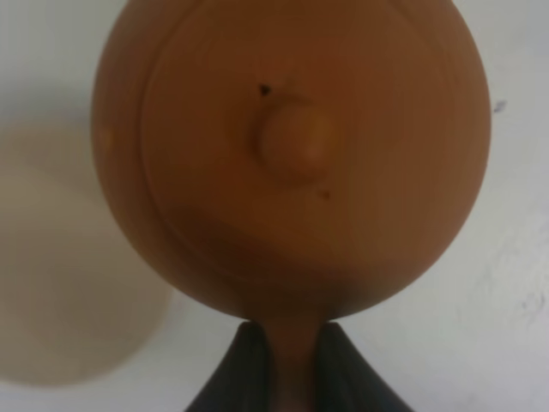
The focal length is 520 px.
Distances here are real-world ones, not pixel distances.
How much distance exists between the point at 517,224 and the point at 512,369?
78 millimetres

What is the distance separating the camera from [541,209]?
0.790 ft

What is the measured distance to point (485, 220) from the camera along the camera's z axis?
24.3 centimetres

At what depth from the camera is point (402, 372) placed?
268 millimetres

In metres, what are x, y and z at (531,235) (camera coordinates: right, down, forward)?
(0.120, 0.014, 0.245)

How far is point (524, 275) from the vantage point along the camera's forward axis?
0.251m

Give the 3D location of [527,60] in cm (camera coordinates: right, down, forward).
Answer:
(10.7, -6.0, 22.1)

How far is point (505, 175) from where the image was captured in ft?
0.775

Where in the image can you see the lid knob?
(292, 142)

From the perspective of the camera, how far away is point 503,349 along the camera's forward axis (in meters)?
0.263

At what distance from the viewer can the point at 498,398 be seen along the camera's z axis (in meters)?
0.271

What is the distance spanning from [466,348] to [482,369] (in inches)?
0.59

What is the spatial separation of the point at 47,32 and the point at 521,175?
0.686 ft

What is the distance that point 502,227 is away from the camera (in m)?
0.244

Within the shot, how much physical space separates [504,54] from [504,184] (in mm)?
57
